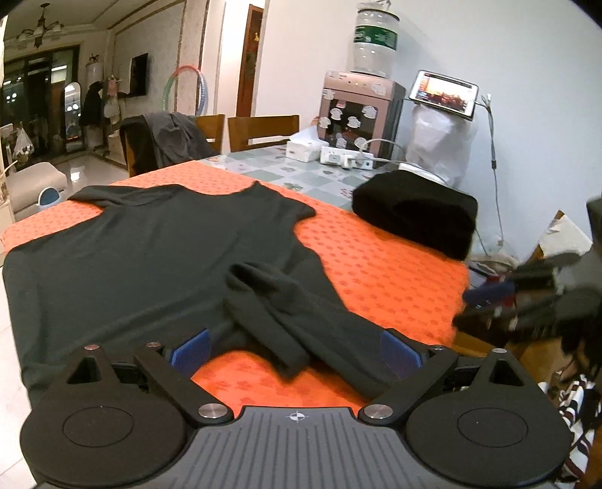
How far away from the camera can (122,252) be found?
365 mm

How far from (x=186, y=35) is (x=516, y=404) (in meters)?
3.79

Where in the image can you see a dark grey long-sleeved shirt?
(151, 245)

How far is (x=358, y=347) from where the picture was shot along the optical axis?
10.90 inches

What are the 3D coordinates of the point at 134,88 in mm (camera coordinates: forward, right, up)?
(3145, -2449, 2625)

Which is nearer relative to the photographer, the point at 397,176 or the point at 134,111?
the point at 397,176

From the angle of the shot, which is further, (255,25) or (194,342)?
(255,25)

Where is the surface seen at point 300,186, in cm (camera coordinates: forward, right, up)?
(69.4, 1.0, 19.2)

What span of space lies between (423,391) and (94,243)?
1.559 feet

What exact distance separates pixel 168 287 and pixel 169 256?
0.08m

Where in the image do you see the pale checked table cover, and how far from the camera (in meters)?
[294, 173], 0.783 meters

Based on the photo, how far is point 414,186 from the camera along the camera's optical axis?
0.54 metres

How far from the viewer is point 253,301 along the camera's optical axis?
0.29 meters

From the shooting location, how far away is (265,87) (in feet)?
4.27

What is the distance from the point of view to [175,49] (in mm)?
2512

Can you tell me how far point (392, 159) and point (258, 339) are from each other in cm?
102.2

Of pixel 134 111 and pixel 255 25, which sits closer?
pixel 255 25

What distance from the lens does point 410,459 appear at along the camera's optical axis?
43mm

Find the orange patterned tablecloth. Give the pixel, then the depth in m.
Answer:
[376, 263], 0.435 m

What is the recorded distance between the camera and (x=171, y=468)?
0.126 feet

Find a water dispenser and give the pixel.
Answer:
(358, 113)
